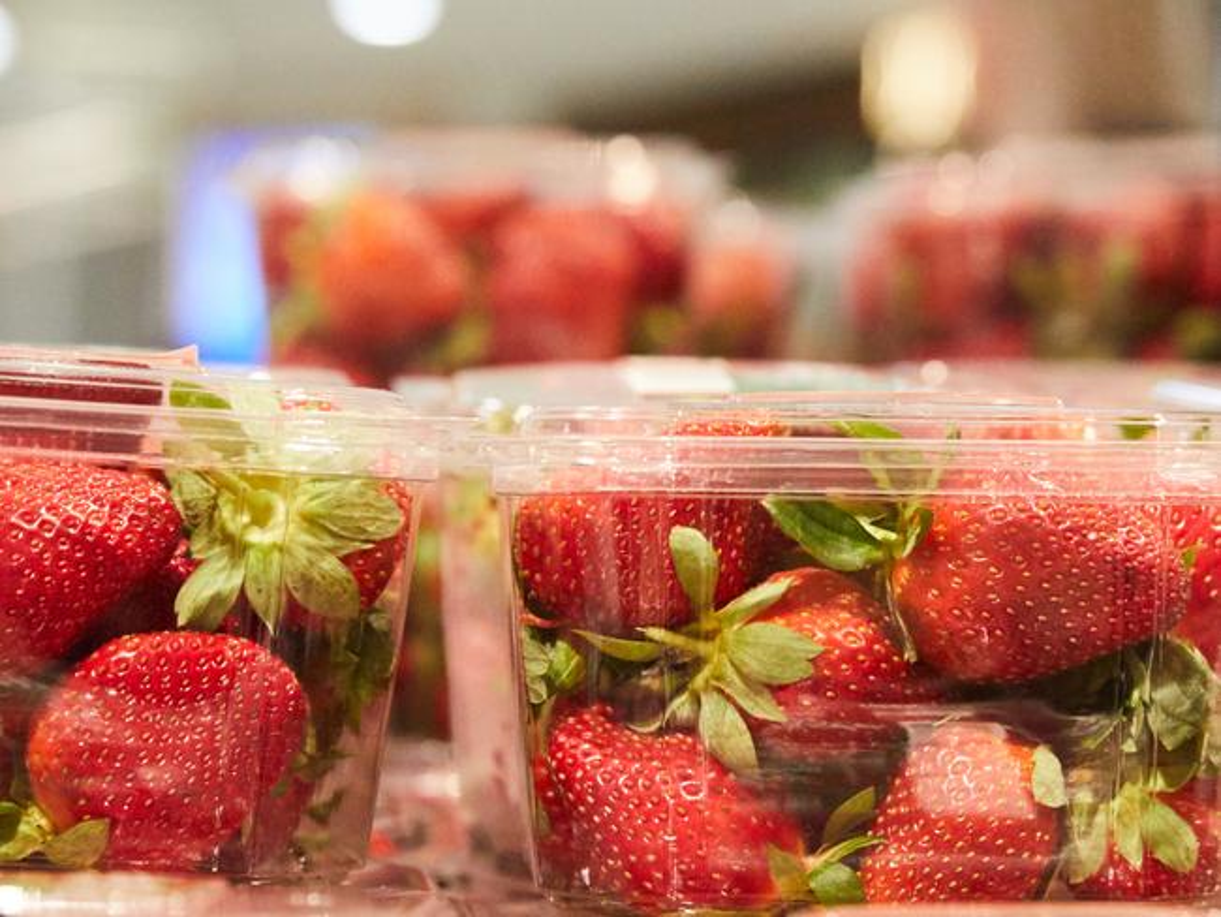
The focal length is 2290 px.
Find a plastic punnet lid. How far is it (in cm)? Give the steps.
Pixel: (491, 166)
Opposite edges: (243, 162), (724, 170)
Apparent size = √((724 - 243)² + (170 - 162)²) = 481 px
Real size ≈ 13.8 cm
Depth = focal length · real size / apparent size = 2290 · 13.8 / 481 = 65.7 cm
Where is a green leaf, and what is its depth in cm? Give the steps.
Pixel: (827, 534)
Opposite edges: (765, 500), (880, 562)
Apparent size = √((880 - 765)² + (562 - 500)²) = 131 px
Real size ≈ 2.0 cm
Depth = focal length · real size / apparent size = 2290 · 2.0 / 131 = 35.0 cm
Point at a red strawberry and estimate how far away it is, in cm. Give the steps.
Pixel: (1035, 585)
Opposite edges: (896, 600), (1182, 566)
Apparent size = √((1182 - 896)² + (600 - 566)²) = 288 px
Real size ≈ 4.4 cm
Depth = focal length · real size / apparent size = 2290 · 4.4 / 288 = 35.0 cm
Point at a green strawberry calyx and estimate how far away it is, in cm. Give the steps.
Pixel: (269, 530)
Opposite edges: (168, 472), (359, 590)
Apparent size = √((359 - 168)² + (590 - 472)²) = 225 px
Real size ≈ 3.6 cm
Depth = focal length · real size / apparent size = 2290 · 3.6 / 225 = 36.6 cm
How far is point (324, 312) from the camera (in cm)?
59.9
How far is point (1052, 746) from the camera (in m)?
0.356
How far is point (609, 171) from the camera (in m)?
0.666
